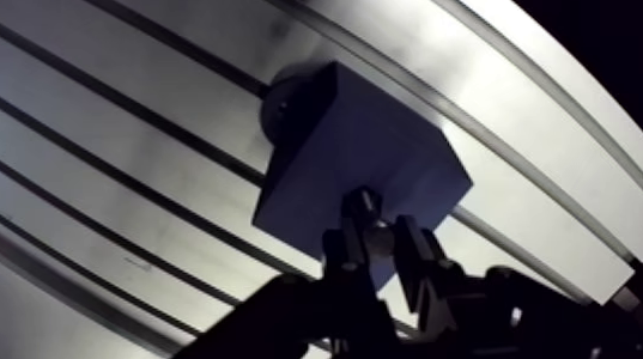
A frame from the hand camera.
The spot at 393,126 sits 19.8 centimeters from the camera.
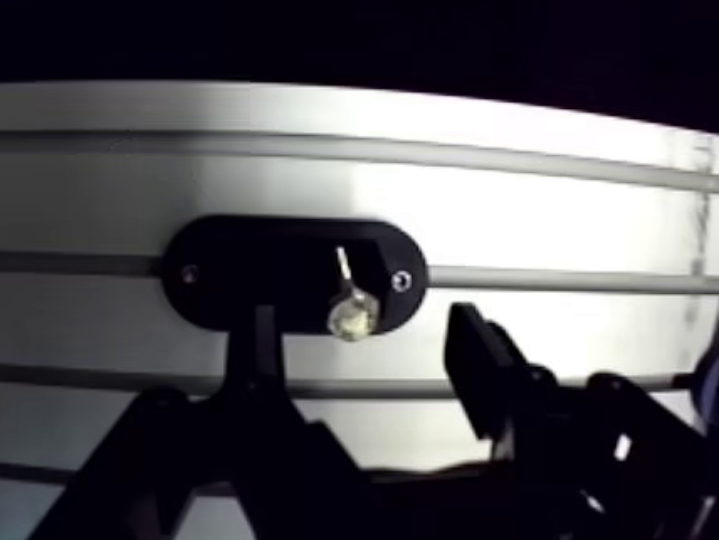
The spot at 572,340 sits 28.5 centimeters from the camera.
